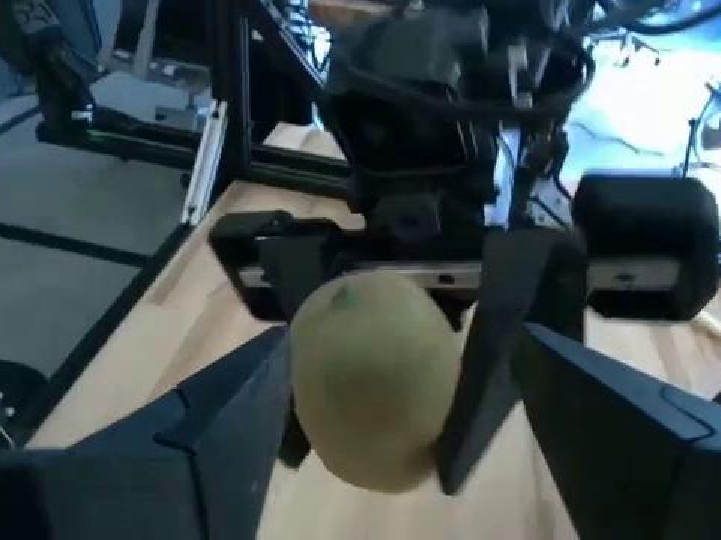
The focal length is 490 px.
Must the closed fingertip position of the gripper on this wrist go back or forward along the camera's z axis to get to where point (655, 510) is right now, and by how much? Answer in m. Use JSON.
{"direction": "back", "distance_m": 0.043}

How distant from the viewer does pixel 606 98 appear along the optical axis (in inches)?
136.08

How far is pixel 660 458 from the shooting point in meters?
0.065

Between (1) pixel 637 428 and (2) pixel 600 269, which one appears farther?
(2) pixel 600 269

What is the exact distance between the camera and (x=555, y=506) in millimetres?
360

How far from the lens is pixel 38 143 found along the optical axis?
2.316 metres

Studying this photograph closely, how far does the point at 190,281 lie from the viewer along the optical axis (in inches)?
19.68

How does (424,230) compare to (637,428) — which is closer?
(637,428)

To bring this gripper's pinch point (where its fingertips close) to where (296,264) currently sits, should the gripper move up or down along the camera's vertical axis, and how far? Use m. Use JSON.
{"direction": "up", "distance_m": 0.020}

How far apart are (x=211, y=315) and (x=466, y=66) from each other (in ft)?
1.226

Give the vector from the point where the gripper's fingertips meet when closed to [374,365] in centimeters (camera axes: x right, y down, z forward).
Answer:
(-0.8, 0.6, 1.5)

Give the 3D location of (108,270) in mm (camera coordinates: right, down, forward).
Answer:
(-878, 2, 1720)

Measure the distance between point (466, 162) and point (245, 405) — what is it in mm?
128

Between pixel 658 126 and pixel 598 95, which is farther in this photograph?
pixel 598 95

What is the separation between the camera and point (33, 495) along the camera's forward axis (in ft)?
0.116

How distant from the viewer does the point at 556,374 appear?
91 mm

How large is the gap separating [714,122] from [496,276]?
10.372ft

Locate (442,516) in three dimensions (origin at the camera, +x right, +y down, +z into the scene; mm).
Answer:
(58, 175, 346)

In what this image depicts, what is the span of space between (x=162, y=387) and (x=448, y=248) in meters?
0.311

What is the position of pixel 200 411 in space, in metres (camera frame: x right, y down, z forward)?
(-0.022, 0.020, 0.068)

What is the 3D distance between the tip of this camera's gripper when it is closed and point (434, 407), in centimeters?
2.6

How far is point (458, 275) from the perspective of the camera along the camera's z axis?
0.585 ft

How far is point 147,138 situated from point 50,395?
0.416 metres

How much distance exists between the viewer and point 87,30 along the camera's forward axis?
632 mm

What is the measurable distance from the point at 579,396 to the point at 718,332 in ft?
1.833

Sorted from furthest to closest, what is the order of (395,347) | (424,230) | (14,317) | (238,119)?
(14,317)
(238,119)
(424,230)
(395,347)

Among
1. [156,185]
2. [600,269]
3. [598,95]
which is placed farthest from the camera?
[598,95]
